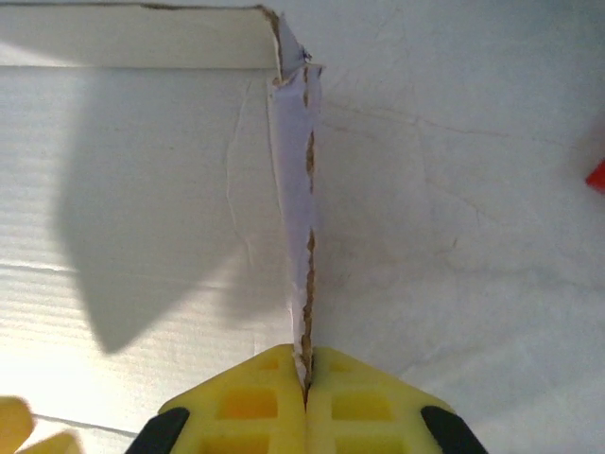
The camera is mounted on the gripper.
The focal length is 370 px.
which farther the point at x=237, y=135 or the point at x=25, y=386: The point at x=25, y=386.
